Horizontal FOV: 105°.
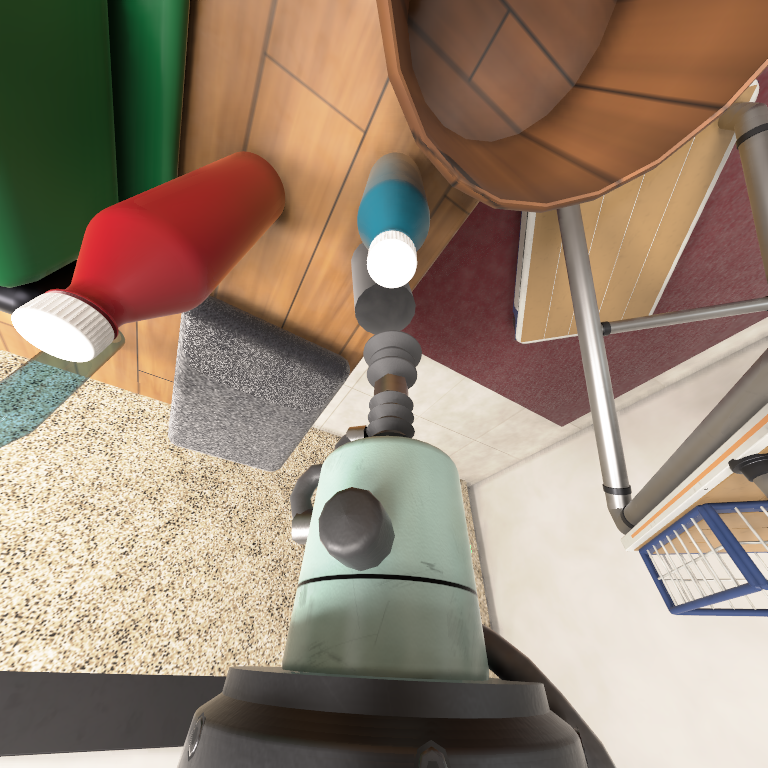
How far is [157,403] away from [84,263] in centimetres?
182.7

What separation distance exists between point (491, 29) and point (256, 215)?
10.50 inches

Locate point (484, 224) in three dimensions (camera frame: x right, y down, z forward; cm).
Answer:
(37.2, -59.0, 107.1)

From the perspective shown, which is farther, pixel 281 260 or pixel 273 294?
pixel 273 294

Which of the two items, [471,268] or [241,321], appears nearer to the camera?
[241,321]

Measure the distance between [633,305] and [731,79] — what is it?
1.249 metres

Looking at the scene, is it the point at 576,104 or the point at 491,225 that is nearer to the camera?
the point at 576,104

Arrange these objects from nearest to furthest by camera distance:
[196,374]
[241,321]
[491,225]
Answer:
[241,321] < [196,374] < [491,225]

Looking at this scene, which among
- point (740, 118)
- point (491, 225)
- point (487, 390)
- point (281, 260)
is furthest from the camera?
point (487, 390)

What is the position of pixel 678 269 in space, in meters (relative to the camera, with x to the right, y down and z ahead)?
(1.183, -0.460, 1.164)

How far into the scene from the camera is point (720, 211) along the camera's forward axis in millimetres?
1015

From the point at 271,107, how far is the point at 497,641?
0.441 m

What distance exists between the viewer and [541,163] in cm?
24.7

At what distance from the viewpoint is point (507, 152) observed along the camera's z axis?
28.1 centimetres

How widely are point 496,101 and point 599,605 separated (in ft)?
7.144

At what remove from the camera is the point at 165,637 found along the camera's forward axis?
3.732 feet

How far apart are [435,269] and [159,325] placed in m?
0.992

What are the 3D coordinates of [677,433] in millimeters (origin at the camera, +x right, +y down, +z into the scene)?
(1554, 262, 1534)

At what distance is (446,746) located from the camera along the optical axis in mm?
31

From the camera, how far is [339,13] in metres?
0.257

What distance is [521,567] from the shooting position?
77.41 inches

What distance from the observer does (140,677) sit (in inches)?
41.41

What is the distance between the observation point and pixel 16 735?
873 millimetres
